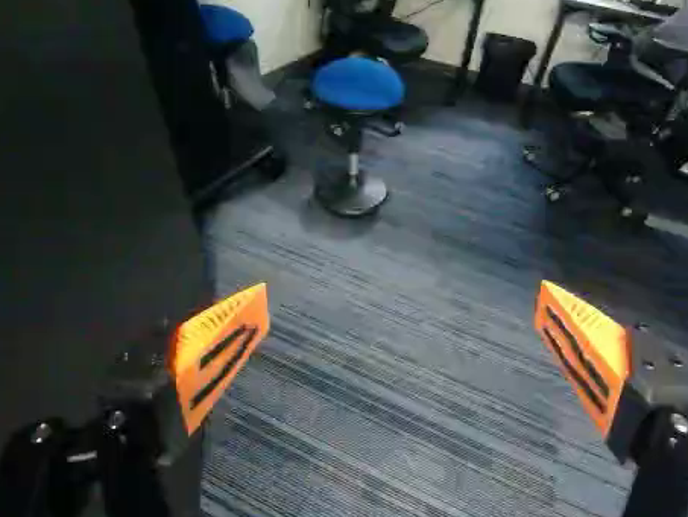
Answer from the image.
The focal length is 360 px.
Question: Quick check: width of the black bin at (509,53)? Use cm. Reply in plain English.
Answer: The real width of the black bin at (509,53) is roughly 30.2 cm.

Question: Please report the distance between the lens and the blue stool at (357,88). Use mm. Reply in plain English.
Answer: The camera is separated from the blue stool at (357,88) by 1190 mm.

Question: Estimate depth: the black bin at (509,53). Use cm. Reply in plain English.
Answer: The black bin at (509,53) sits 249.7 cm from the camera.

